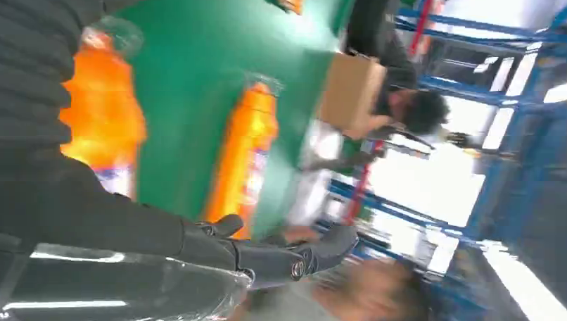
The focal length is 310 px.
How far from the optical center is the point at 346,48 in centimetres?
105.7

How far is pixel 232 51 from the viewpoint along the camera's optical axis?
1.471 ft

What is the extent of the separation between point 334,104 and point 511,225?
228.4 centimetres

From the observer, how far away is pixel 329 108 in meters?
0.944

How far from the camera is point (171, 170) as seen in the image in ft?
1.334

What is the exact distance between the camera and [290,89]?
0.706 m

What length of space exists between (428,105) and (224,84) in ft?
3.658

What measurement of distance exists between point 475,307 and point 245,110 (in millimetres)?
2906

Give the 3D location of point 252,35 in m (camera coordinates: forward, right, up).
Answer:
(0.485, -0.049, 0.200)

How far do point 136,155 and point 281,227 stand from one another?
73.7cm

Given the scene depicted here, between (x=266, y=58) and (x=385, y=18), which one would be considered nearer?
(x=266, y=58)

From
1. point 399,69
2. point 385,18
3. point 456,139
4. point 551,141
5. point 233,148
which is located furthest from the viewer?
point 456,139

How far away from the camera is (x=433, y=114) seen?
4.233 feet

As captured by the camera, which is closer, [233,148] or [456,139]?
[233,148]

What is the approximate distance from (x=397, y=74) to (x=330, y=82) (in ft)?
2.314

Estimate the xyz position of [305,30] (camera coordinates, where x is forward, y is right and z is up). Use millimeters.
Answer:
(676, 49, 290)

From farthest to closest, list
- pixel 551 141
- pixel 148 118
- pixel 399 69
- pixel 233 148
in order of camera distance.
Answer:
pixel 551 141
pixel 399 69
pixel 233 148
pixel 148 118

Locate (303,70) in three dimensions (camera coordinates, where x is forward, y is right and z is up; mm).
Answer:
(741, 48, 220)

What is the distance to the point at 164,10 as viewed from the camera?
312 mm

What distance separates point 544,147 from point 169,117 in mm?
2869

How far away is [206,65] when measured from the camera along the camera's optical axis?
0.403 meters

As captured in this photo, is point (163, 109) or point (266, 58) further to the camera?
point (266, 58)

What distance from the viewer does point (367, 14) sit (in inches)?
35.68
